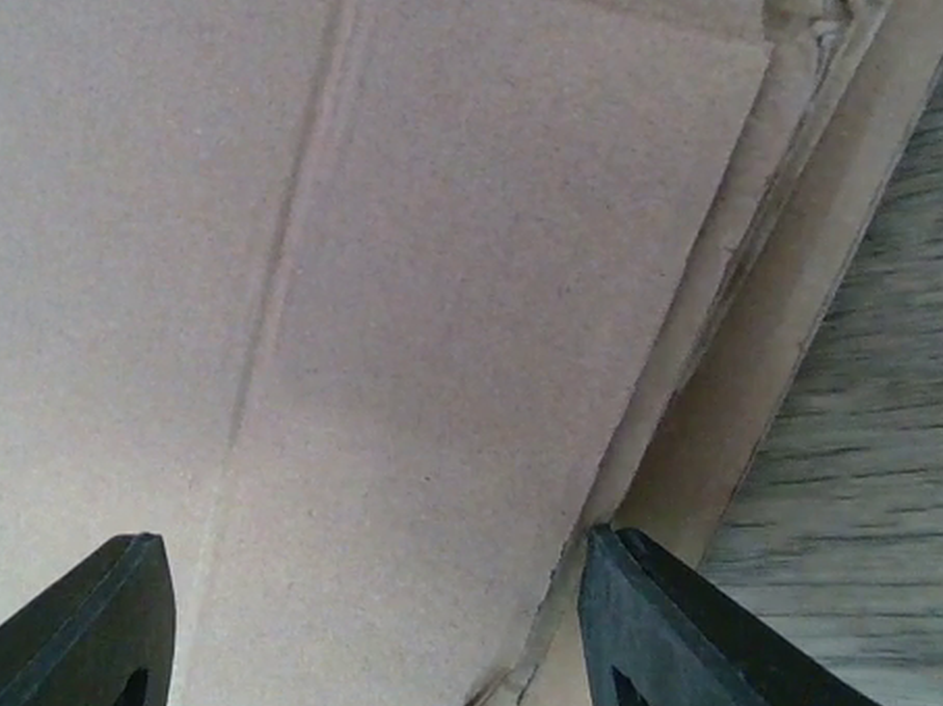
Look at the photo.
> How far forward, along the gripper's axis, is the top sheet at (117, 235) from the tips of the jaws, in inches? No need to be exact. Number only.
2
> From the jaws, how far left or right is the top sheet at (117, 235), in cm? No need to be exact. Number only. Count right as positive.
-4
